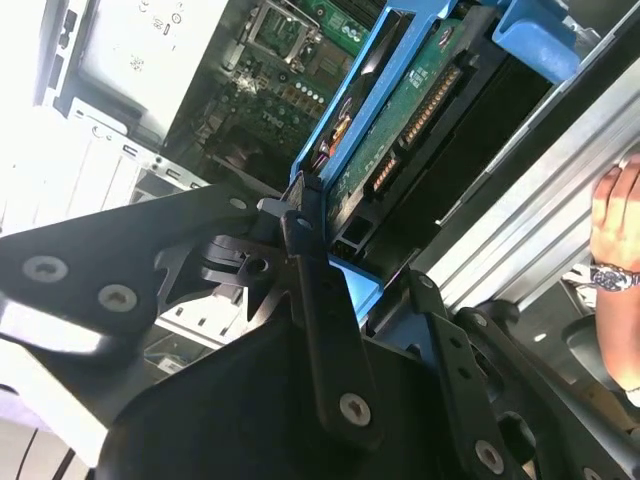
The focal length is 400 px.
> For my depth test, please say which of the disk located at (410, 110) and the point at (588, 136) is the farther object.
point at (588, 136)
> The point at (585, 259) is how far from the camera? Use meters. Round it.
0.58
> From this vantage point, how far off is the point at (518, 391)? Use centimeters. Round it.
10
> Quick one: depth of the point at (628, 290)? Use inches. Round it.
21
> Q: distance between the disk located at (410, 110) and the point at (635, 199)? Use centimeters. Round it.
47
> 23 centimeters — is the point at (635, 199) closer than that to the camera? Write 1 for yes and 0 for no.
0
